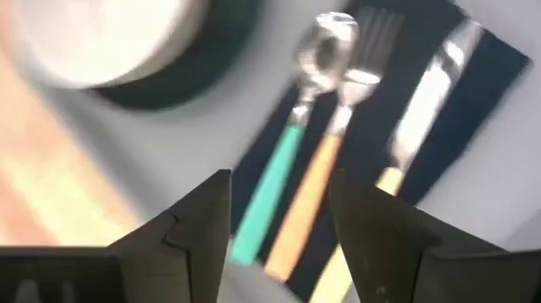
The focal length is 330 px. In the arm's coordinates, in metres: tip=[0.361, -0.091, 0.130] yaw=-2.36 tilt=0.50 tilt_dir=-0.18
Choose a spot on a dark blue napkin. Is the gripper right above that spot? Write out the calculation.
Dark blue napkin: at (493, 79)
Where the gripper would land: (317, 161)
Error right in the picture ≈ 0.107 m
Error up in the picture ≈ 0.053 m
Picture right, in the arm's axes = (cos(yaw), sin(yaw)) = (cos(-2.36), sin(-2.36)) = (-0.710, -0.704)
Picture up, in the arm's axes = (-sin(yaw), cos(yaw)) = (0.704, -0.710)
Move = error right × picture right + error up × picture up = 0.107 × (-0.710, -0.704) + 0.053 × (0.704, -0.710) = (-0.039, -0.113) m
Goal = tip + move = (0.361, -0.091) + (-0.039, -0.113) = (0.322, -0.204) m
Distance to move = √((-0.039)² + (-0.113)²) = 0.120 m
Lined up (within 0.02 m)? 0.120 ≥ 0.02, so no
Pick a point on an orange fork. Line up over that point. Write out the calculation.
Orange fork: at (334, 144)
Where the gripper would land: (317, 161)
Error right in the picture ≈ 0.011 m
Error up in the picture ≈ 0.012 m
Picture right, in the arm's axes = (cos(yaw), sin(yaw)) = (cos(-2.36), sin(-2.36)) = (-0.710, -0.704)
Picture up, in the arm's axes = (-sin(yaw), cos(yaw)) = (0.704, -0.710)
Move = error right × picture right + error up × picture up = 0.011 × (-0.710, -0.704) + 0.012 × (0.704, -0.710) = (0.001, -0.016) m
Goal = tip + move = (0.361, -0.091) + (0.001, -0.016) = (0.362, -0.107) m
Distance to move = √(0.001² + (-0.016)²) = 0.016 m
Lined up before the move (within 0.02 m)? 0.016 < 0.02, so yes
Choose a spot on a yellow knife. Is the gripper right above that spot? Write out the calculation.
Yellow knife: at (408, 144)
Where the gripper would land: (317, 161)
Error right in the picture ≈ 0.057 m
Error up in the picture ≈ 0.012 m
Picture right, in the arm's axes = (cos(yaw), sin(yaw)) = (cos(-2.36), sin(-2.36)) = (-0.710, -0.704)
Picture up, in the arm's axes = (-sin(yaw), cos(yaw)) = (0.704, -0.710)
Move = error right × picture right + error up × picture up = 0.057 × (-0.710, -0.704) + 0.012 × (0.704, -0.710) = (-0.032, -0.049) m
Goal = tip + move = (0.361, -0.091) + (-0.032, -0.049) = (0.329, -0.140) m
Distance to move = √((-0.032)² + (-0.049)²) = 0.059 m
Lined up (within 0.02 m)? 0.059 ≥ 0.02, so no
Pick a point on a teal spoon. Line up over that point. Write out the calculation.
Teal spoon: at (293, 129)
Where the gripper would land: (317, 161)
Error right in the picture ≈ -0.018 m
Error up in the picture ≈ 0.023 m
Picture right, in the arm's axes = (cos(yaw), sin(yaw)) = (cos(-2.36), sin(-2.36)) = (-0.710, -0.704)
Picture up, in the arm's axes = (-sin(yaw), cos(yaw)) = (0.704, -0.710)
Move = error right × picture right + error up × picture up = -0.018 × (-0.710, -0.704) + 0.023 × (0.704, -0.710) = (0.029, -0.004) m
Goal = tip + move = (0.361, -0.091) + (0.029, -0.004) = (0.390, -0.095) m
Distance to move = √(0.029² + (-0.004)²) = 0.029 m
Lined up before the move (within 0.02 m)? 0.029 ≥ 0.02, so no
